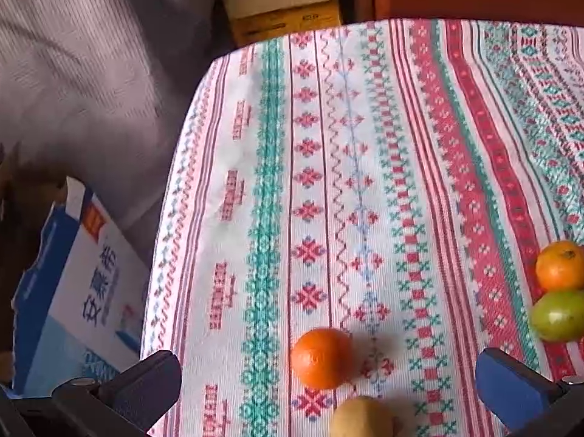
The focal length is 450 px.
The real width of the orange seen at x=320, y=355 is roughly 2.9 centimetres.
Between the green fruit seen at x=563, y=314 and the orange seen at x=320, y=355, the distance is 12.2 centimetres.
